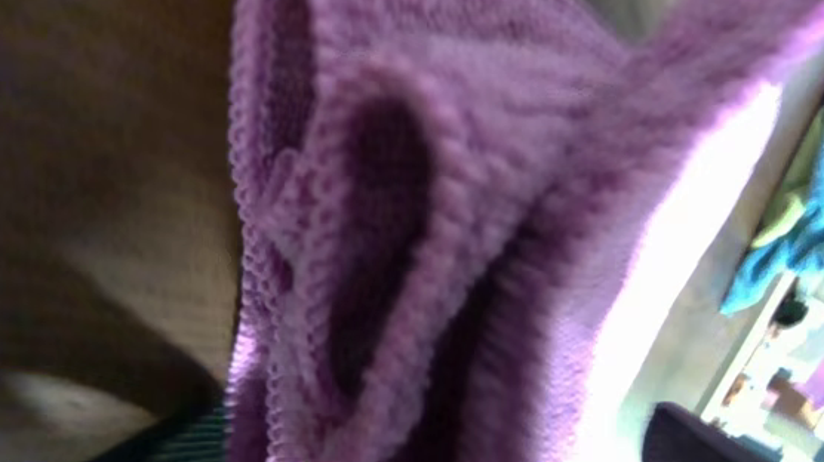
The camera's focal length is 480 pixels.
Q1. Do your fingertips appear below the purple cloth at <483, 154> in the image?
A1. Yes.

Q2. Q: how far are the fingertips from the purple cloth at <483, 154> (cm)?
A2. 5.5 centimetres in a straight line.

